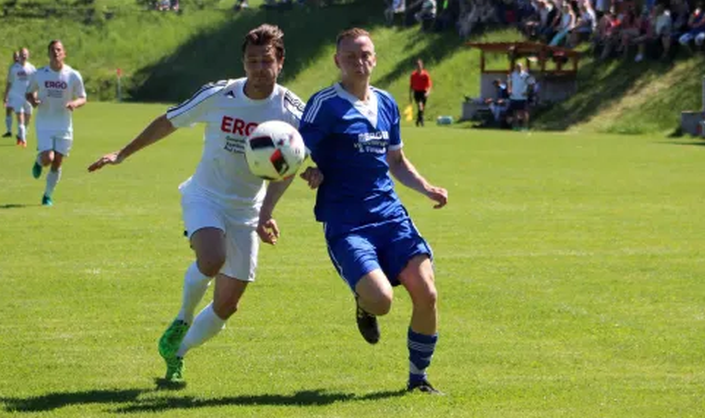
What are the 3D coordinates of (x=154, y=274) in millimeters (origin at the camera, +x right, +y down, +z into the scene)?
(-1838, 603, 12553)

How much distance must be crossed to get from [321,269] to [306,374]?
4659mm

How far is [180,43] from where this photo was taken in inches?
2436

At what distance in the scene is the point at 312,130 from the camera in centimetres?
761

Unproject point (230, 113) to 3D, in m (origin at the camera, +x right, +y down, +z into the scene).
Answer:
(-0.73, -0.57, 8.09)

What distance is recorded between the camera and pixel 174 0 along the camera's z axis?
65408 millimetres

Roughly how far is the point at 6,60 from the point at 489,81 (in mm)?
24998

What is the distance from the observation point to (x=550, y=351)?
9.03m

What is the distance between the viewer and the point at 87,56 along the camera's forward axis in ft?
198

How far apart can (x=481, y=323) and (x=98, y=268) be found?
14.3 ft

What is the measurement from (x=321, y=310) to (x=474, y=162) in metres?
15.8

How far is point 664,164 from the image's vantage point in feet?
83.6

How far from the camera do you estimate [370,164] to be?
771cm

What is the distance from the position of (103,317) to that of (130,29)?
177 feet

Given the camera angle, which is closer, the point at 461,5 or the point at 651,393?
the point at 651,393

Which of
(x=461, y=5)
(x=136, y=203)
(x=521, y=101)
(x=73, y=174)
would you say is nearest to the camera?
(x=136, y=203)

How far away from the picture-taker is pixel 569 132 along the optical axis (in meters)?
38.2

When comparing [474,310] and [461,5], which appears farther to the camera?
[461,5]

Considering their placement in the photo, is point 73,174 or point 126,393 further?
point 73,174

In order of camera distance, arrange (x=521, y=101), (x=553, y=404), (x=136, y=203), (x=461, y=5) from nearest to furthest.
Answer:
(x=553, y=404)
(x=136, y=203)
(x=521, y=101)
(x=461, y=5)

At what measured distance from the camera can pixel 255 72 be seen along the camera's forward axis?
7876mm

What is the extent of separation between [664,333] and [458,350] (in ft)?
5.20

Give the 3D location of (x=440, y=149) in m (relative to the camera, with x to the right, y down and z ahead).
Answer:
(1.95, -1.31, 29.87)
